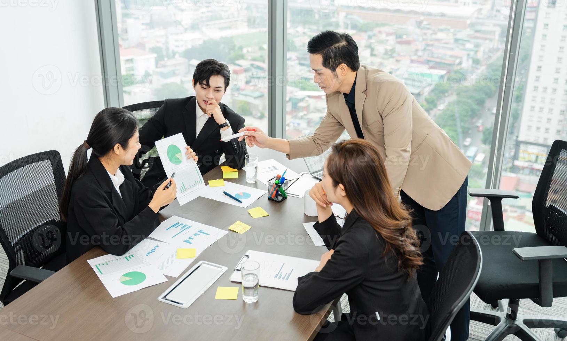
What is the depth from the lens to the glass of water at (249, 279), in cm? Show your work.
Opposite edges: (250, 260), (250, 303)
Actual span parallel to the image plane ~ 15.9 cm
Span in pixels = 303 - 260 = 43 px
Focal length ~ 460 px
Distance from the camera = focal length * actual span / span in pixels = 460 * 15.9 / 43 = 170.1 cm
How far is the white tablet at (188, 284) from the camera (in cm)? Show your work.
Opposite edges: (157, 299), (227, 268)
Actual span parallel to the image plane ~ 29.4 cm
Span in pixels = sqrt((227 - 157)**2 + (299 - 268)**2) = 77 px
Distance from the camera = focal length * actual span / span in pixels = 460 * 29.4 / 77 = 175.6 cm
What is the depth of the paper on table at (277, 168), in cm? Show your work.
Opposite edges: (258, 180), (298, 173)
Actual span parallel to the image plane ~ 24.9 cm
Span in pixels = sqrt((298 - 258)**2 + (180 - 173)**2) = 41 px
Distance from the camera = focal length * actual span / span in pixels = 460 * 24.9 / 41 = 279.4 cm
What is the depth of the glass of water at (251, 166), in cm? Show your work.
Opposite edges: (251, 153), (250, 183)
Actual span parallel to the image plane ~ 17.4 cm
Span in pixels = sqrt((251 - 250)**2 + (183 - 153)**2) = 30 px
Distance from the camera = focal length * actual span / span in pixels = 460 * 17.4 / 30 = 266.8 cm
